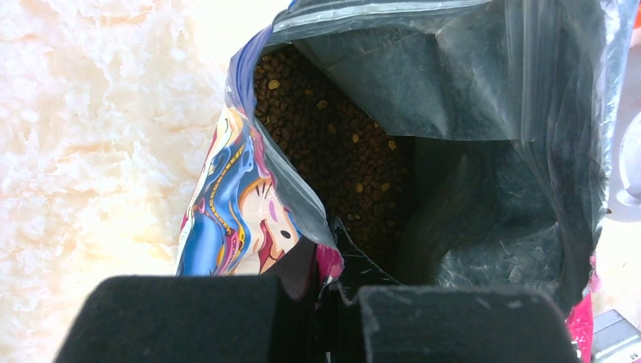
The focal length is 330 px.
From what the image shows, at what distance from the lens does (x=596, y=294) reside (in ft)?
1.409

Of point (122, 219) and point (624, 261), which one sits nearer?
point (122, 219)

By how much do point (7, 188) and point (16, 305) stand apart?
13.4cm

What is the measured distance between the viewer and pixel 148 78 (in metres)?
0.368

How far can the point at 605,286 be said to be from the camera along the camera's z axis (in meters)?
0.430

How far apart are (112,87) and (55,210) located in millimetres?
154

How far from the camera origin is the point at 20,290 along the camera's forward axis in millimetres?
368

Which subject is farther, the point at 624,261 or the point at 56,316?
the point at 624,261

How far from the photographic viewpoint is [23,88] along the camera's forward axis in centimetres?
35.8

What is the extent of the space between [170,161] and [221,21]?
0.171m

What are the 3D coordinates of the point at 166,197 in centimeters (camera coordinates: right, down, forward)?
(-18.4, 1.8, 37.6)

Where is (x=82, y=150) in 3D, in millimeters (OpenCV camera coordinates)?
(-275, -36, 366)

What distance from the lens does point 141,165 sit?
37.2 cm

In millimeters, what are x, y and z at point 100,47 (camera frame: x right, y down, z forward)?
(-253, -151, 362)

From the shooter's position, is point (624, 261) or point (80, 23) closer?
point (80, 23)

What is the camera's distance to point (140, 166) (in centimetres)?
37.2

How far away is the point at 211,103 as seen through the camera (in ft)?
1.233

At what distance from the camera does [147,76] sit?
36.8 cm

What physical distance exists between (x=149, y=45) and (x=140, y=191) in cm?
16.6

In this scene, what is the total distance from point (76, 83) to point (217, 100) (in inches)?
6.13
